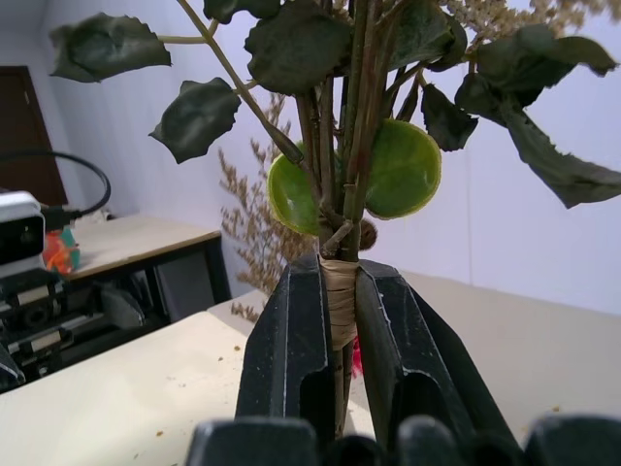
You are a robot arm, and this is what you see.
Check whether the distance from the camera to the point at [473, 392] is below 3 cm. no
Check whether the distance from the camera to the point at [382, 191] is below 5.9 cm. no
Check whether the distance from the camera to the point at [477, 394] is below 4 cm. no
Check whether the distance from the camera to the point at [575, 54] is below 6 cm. no
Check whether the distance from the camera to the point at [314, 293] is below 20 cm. yes
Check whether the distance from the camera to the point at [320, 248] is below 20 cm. yes
